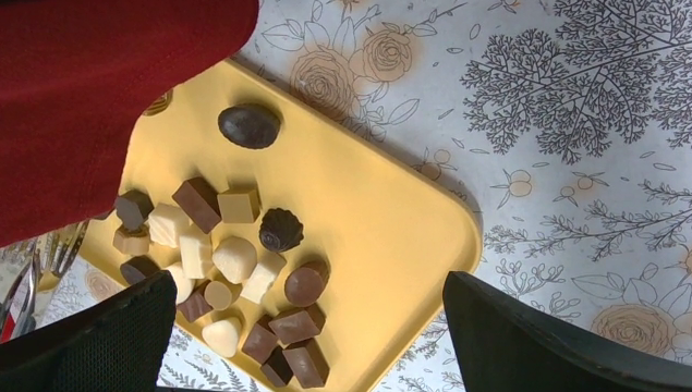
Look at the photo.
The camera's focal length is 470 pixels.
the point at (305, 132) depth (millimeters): 280
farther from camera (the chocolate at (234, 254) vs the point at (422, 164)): chocolate at (234, 254)
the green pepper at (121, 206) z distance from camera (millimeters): No green pepper in view
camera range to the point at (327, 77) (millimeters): 266
